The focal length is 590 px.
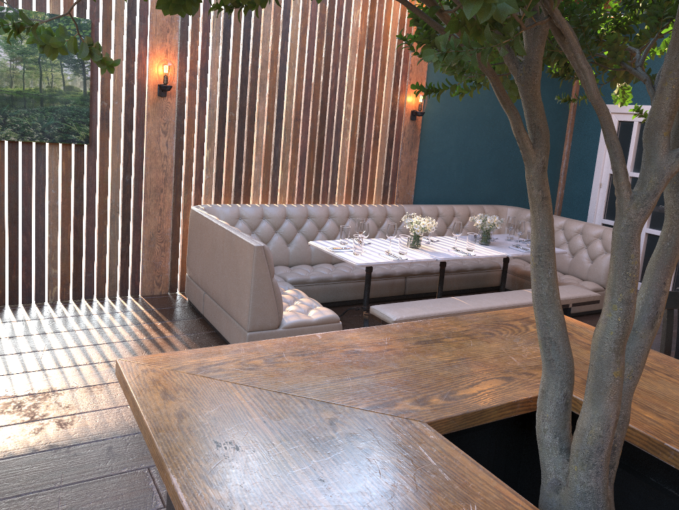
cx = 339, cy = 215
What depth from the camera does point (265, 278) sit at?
3.98 m

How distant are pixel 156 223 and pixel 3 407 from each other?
227 centimetres

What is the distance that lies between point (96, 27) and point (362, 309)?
10.5ft

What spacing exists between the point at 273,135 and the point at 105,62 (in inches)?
176

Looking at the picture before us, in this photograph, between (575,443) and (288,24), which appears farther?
(288,24)

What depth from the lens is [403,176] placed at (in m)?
6.59

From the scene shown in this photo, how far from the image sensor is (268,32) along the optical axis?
18.1 ft

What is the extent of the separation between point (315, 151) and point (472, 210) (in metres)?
2.16

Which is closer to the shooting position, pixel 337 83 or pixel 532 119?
pixel 532 119

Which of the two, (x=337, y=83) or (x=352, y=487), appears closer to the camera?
(x=352, y=487)

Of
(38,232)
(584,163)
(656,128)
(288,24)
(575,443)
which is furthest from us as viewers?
(584,163)

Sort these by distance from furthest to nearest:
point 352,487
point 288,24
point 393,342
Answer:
point 288,24 > point 393,342 > point 352,487

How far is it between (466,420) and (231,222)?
4095mm

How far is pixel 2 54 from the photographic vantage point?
4.41 m

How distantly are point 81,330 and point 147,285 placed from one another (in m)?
0.97

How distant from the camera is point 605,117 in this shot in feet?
3.51

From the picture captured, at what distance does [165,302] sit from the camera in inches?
205

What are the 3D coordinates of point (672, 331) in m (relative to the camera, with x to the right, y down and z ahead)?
(1.68, 0.59, 2.97)

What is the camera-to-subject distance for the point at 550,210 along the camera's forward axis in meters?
1.39

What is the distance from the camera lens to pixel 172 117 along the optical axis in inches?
204

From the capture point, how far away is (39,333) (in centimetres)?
431

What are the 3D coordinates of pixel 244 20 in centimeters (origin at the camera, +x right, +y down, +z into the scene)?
(-87, -178, 537)

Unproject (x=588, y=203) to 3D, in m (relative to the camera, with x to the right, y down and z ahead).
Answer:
(3.27, -0.16, 7.69)
